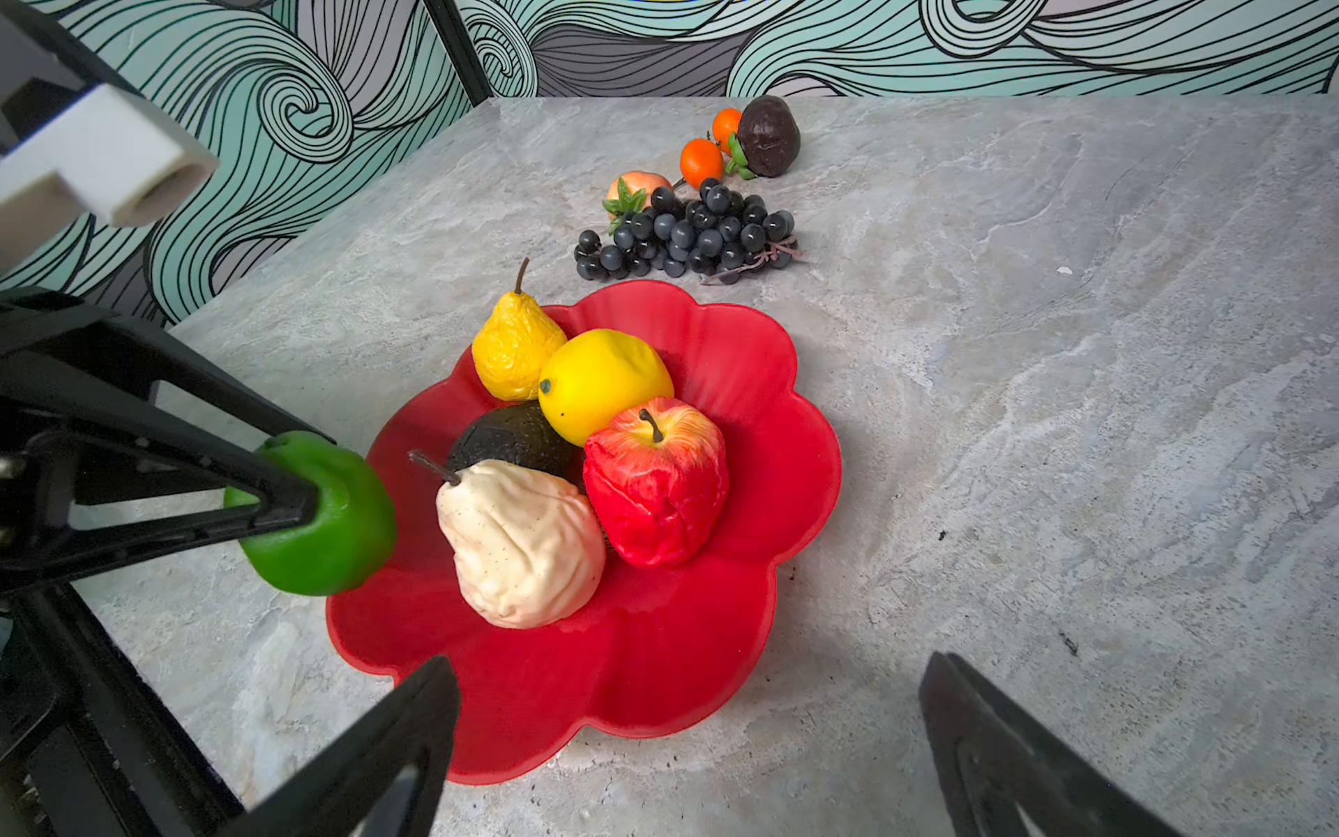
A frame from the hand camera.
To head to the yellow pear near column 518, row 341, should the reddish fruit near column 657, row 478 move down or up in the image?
up
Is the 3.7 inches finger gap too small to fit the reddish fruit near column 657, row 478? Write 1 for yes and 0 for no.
0
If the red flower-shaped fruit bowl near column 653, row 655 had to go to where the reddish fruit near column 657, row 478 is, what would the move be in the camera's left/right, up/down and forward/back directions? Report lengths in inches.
right by 0.1 inches / up by 2.9 inches / back by 0.3 inches
